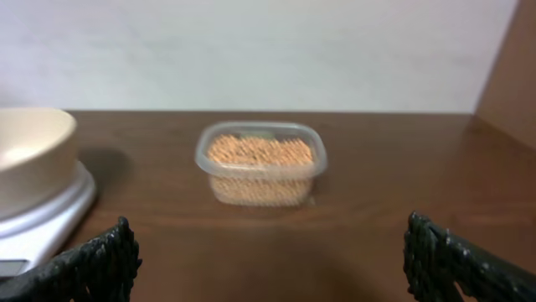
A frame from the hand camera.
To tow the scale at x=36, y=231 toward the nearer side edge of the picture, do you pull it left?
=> yes
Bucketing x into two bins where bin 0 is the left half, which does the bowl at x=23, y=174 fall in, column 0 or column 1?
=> column 0
